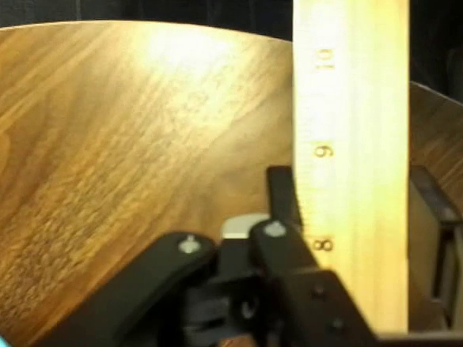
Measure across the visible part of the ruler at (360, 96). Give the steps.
True size ≈ 3.2 cm
Opposite edges: (294, 96), (408, 97)
Size in the image = √((408 - 294)² + (97 - 96)²) = 114 px
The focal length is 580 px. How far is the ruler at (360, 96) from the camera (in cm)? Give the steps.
Depth = focal length × true size / size in the image = 580 × 3.2 / 114 = 16.3 cm
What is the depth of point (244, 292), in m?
0.12
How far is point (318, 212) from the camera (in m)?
0.16
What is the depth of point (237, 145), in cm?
28.5
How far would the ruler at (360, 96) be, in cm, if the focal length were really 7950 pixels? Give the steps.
Depth = focal length × true size / size in the image = 7950 × 3.2 / 114 = 223.2 cm
